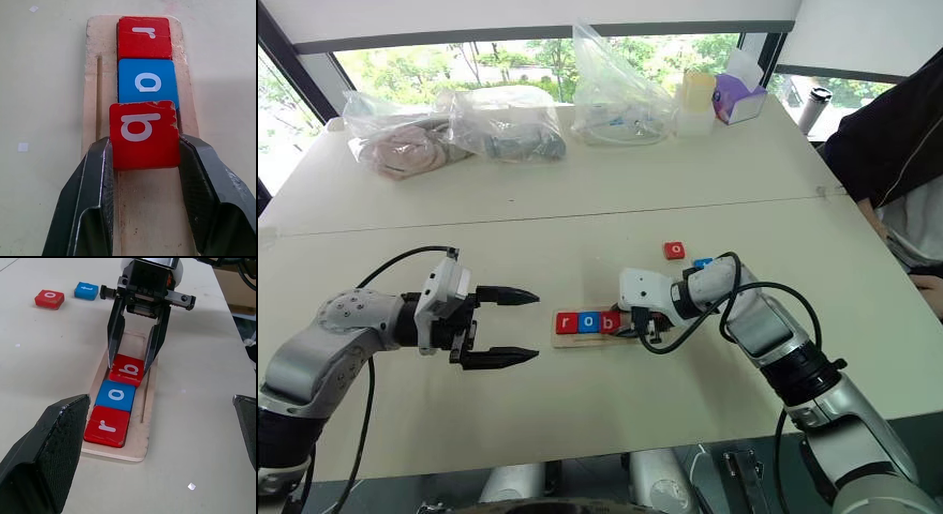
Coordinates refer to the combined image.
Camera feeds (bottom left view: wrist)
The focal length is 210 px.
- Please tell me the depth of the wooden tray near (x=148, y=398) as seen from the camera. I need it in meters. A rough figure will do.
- 0.20 meters
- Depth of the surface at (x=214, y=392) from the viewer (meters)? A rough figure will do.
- 0.22 meters
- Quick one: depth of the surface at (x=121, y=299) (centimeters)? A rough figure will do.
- 22 centimeters
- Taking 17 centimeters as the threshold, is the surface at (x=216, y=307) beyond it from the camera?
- yes
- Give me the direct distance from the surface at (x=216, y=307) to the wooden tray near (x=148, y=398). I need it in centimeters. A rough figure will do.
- 26 centimeters
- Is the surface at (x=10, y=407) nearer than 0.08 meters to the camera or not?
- no
